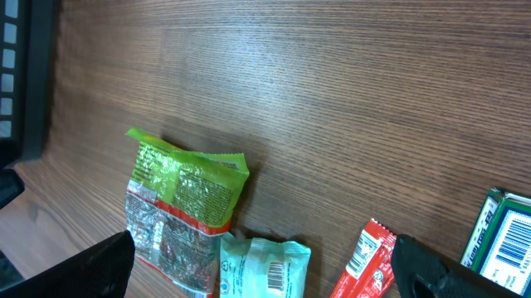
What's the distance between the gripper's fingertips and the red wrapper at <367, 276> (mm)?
approx 132 mm
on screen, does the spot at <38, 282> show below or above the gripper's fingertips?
below
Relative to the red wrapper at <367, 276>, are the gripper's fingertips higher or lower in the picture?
higher
